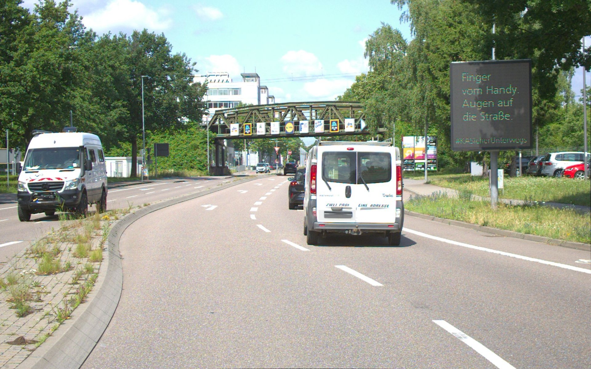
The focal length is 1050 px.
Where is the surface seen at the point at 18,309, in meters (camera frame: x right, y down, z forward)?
(-2.59, 1.20, 9.92)

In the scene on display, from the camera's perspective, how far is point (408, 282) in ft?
46.7

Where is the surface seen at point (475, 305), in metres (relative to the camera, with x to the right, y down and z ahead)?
(2.03, 1.38, 11.82)

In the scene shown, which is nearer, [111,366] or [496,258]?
[111,366]

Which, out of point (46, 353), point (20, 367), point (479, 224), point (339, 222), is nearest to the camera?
point (20, 367)

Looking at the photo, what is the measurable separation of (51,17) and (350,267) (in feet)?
223

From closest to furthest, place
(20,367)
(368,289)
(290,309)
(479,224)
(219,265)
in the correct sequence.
(20,367) < (290,309) < (368,289) < (219,265) < (479,224)

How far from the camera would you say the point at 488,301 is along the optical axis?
12.2 metres

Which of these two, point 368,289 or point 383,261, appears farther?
point 383,261

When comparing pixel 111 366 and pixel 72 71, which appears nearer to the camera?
pixel 111 366

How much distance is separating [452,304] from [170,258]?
6.89m

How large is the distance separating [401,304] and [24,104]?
2260 inches

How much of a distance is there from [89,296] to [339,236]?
10.2 metres

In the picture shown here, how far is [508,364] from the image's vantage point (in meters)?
8.25

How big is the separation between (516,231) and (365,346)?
53.6ft

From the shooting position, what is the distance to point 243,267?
1599cm

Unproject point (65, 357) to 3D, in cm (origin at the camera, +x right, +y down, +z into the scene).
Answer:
(-167, 129, 775)

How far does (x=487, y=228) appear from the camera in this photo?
1050 inches

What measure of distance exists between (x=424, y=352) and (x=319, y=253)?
10030 millimetres

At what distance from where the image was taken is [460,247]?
67.9ft

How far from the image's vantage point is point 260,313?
1105 cm

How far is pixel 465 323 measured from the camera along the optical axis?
1039 centimetres

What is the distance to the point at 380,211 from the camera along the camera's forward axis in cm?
1956
